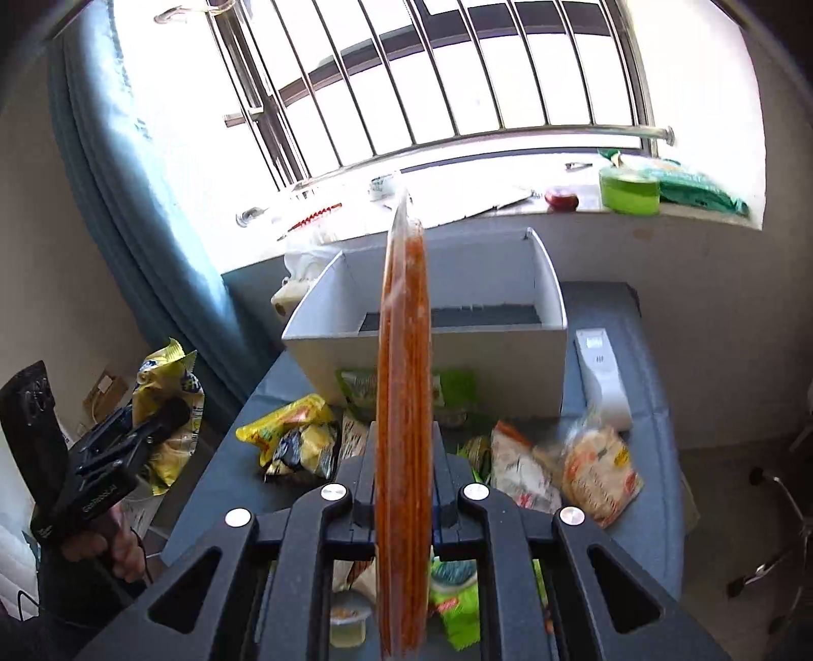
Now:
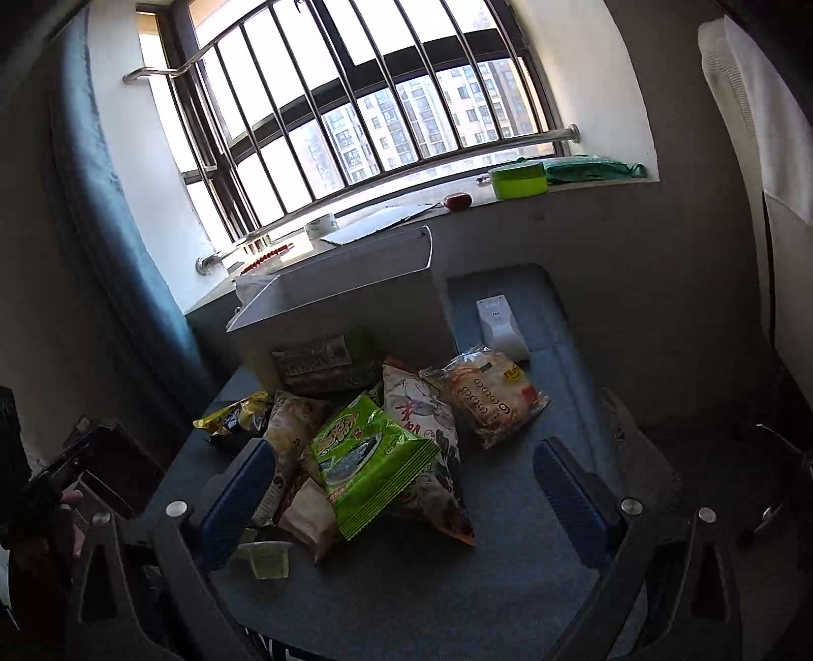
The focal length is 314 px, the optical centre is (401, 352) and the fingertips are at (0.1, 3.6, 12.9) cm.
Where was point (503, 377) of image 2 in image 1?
[614, 463]
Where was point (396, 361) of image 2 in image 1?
[507, 427]
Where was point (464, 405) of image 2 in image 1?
[576, 498]
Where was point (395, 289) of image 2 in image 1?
[522, 339]
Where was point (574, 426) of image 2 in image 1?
[659, 519]
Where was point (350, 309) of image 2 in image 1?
[459, 349]
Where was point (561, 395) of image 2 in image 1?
[653, 478]
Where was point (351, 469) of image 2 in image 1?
[463, 577]
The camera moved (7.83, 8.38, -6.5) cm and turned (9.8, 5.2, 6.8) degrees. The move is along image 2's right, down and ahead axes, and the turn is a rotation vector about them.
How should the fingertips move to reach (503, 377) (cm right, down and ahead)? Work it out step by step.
In image 1: (614, 463)
Lens distortion: too large to triangulate
Estimated depth ≈ 26.7 cm
Right of the camera ≈ 9.1 cm
Down from the camera ≈ 2.2 cm
From the fingertips = (right, down, depth) − fingertips = (9.1, 2.2, 26.7) − (0.1, 3.6, 12.9) = (9.0, -1.4, 13.8) cm
Between the fingers? no
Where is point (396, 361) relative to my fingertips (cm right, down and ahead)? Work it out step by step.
In image 1: (507, 427)
Lens distortion: small
Corrected for the turn = (507, 427) rotated by (-9.8, -5.2, -6.8) degrees = (492, 472)
Disparity in y = 472 − 361 = 111 px
Pixels from centre = 472 − 352 = 120 px
Depth = (focal length × move down − pixels from centre × move ahead) / disparity = (314 × 8.38 − 120 × (-6.5)) / 111 = (2631.32 − (-780)) / 111 = 3411.32 / 111 = 30.7 cm
Right of the camera = (x − centre x) × depth / focal length = (396 − 401) × 30.7 / 314 = -0.5 cm
Down from the camera = (y − centre y) × depth / focal length = (361 − 352) × 30.7 / 314 = 0.9 cm
From the fingertips = (right, down, depth) − fingertips = (-0.5, 0.9, 30.7) − (0.1, 3.6, 12.9) = (-0.6, -2.7, 17.8) cm
Between the fingers? no
